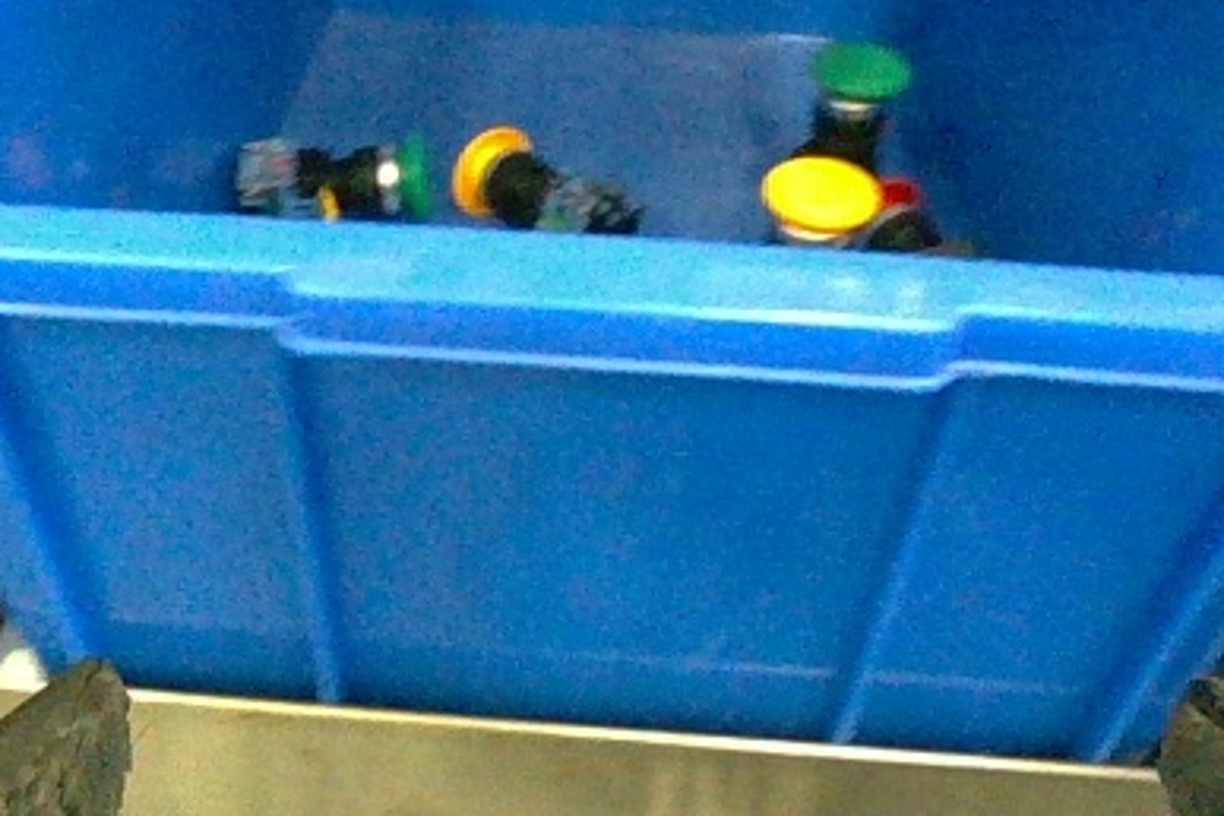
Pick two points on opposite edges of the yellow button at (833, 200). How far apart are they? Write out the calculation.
Physical size ≈ 4.8 cm
Opposite edges: (759, 194), (882, 204)
Size in the image = √((882 - 759)² + (204 - 194)²) = 123 px
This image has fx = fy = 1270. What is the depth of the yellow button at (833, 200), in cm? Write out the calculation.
Depth = focal length · physical size / size in the image = 1270 · 4.8 / 123 = 49.6 cm
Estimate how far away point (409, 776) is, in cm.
31.6
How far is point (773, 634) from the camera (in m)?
0.30
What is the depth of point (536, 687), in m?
0.33
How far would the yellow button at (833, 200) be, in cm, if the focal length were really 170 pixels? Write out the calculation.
Depth = focal length · physical size / size in the image = 170 · 4.8 / 123 = 6.6 cm
